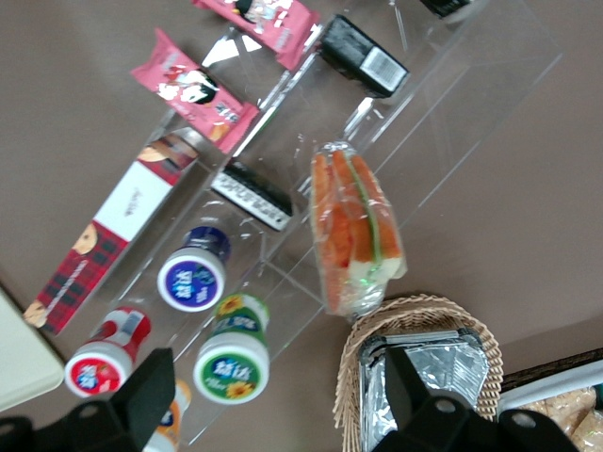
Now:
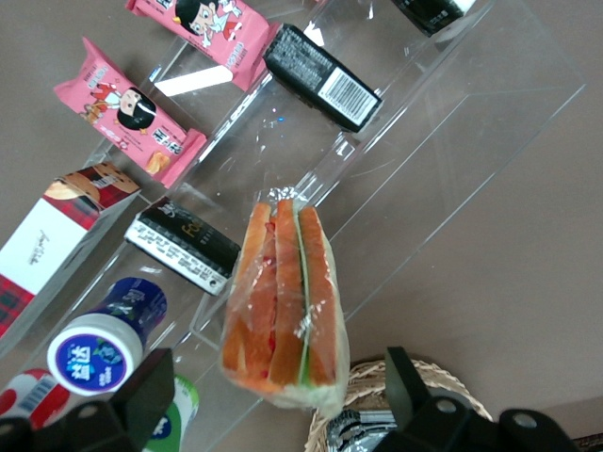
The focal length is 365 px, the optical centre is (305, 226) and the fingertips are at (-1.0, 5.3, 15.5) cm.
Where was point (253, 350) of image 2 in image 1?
[339, 244]
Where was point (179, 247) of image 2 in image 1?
[253, 192]
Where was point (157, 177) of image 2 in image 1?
[217, 144]
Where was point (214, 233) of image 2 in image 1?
[273, 184]
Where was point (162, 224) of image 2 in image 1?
[239, 175]
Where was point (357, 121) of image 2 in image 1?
[390, 88]
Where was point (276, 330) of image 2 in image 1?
[352, 232]
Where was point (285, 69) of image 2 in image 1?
[335, 49]
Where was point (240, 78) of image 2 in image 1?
[286, 58]
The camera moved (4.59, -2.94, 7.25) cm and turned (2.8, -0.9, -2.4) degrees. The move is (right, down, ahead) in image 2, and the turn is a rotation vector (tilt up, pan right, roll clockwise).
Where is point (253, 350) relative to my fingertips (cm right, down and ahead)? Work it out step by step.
In image 1: (339, 244)
Lens distortion: small
With the camera's turn undone = (339, 244) rotated by (-2.8, 0.9, 2.4) degrees = (344, 264)
Shift in x = 344 - 253 = 91 px
Pixels from centre = 344 - 305 = 39 px
Depth = (focal length * move right - pixels from centre * move ahead) / shift = (365 * 4.59 - 39 * 7.25) / 91 = (1675.35 - 282.75) / 91 = 1392.6 / 91 = 15.3 cm
Right of the camera = (x - centre x) * depth / focal length = (253 - 305) * 15.3 / 365 = -2.2 cm
Down from the camera = (y - centre y) * depth / focal length = (350 - 226) * 15.3 / 365 = 5.2 cm
From the fingertips = (right, down, depth) - fingertips = (-2.2, 5.2, 15.3) - (-1.0, 5.3, 15.5) = (-1.2, -0.1, -0.2) cm
Is that point where the fingertips would close? yes
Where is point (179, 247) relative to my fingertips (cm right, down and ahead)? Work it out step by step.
In image 1: (253, 192)
Lens distortion: small
With the camera's turn undone = (253, 192) rotated by (-2.8, 0.9, 2.4) degrees = (260, 208)
Shift in x = 260 - 179 = 81 px
Pixels from centre = 260 - 305 = -45 px
Depth = (focal length * move right - pixels from centre * move ahead) / shift = (365 * 4.59 - (-45) * 7.25) / 81 = (1675.35 - (-326.25)) / 81 = 2001.6 / 81 = 24.7 cm
Right of the camera = (x - centre x) * depth / focal length = (179 - 305) * 24.7 / 365 = -8.5 cm
Down from the camera = (y - centre y) * depth / focal length = (247 - 226) * 24.7 / 365 = 1.4 cm
From the fingertips = (right, down, depth) - fingertips = (-8.5, 1.4, 24.7) - (-1.0, 5.3, 15.5) = (-7.5, -3.9, 9.2) cm
Is that point where the fingertips would close? no
